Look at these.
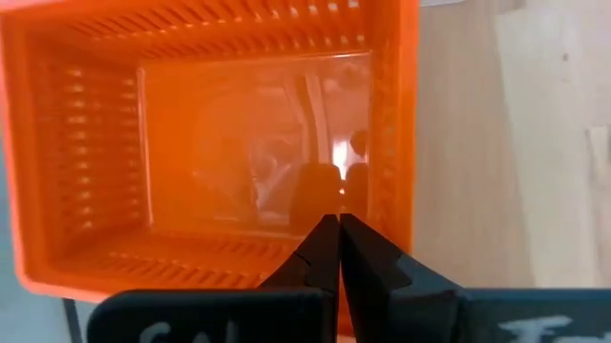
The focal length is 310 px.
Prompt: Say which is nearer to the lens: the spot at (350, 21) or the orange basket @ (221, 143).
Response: the spot at (350, 21)

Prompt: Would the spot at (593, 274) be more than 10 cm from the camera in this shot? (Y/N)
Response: Y

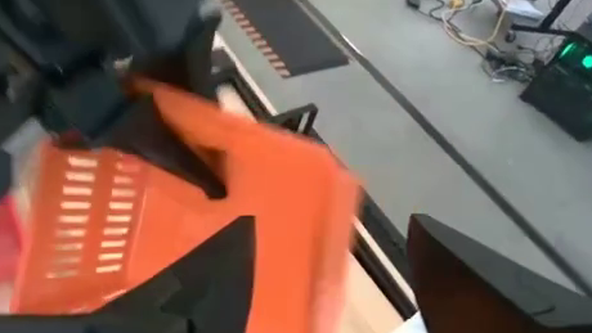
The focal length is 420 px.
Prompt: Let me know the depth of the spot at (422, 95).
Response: 241.3 cm

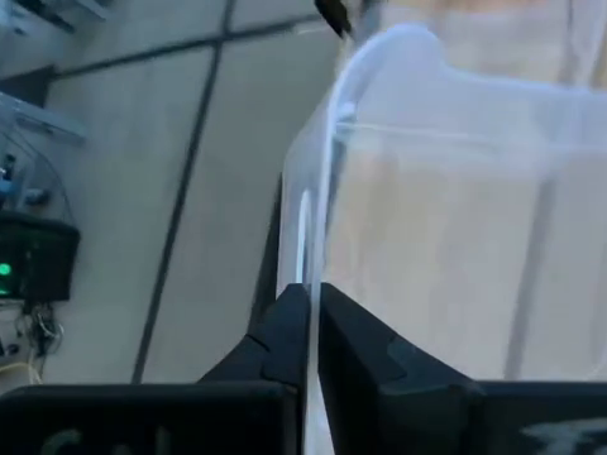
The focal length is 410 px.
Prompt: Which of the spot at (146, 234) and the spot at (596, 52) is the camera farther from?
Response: the spot at (146, 234)

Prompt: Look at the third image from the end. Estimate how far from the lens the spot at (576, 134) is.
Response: 16.9 cm

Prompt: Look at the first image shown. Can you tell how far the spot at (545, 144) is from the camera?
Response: 17.4 cm

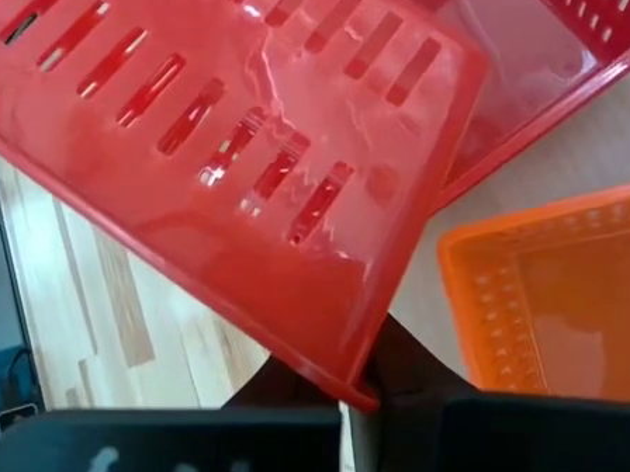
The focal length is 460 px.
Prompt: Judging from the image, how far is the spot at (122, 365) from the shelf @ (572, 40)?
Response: 46.3 cm

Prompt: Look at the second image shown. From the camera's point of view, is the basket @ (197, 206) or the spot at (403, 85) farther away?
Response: the spot at (403, 85)

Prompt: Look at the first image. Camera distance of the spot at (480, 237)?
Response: 18.7 cm

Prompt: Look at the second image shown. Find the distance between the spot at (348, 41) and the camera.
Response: 260.7 cm

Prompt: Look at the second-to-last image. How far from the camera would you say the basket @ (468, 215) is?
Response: 39.2 cm

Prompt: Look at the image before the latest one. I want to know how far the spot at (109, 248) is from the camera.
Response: 231.4 cm

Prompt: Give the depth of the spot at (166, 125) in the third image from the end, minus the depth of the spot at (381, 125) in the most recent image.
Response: 8.4 cm

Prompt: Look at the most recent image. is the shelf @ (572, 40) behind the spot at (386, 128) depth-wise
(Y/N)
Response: Y

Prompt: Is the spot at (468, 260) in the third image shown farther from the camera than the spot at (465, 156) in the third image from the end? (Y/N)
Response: N

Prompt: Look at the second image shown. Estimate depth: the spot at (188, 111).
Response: 16.5 cm

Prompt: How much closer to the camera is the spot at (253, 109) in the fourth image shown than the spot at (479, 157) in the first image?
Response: 10.0 cm

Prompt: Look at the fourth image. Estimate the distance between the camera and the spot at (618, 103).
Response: 20.4 cm

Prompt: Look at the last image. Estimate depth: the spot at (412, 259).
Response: 29.1 cm

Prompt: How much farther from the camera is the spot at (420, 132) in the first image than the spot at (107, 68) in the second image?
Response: 3.8 cm

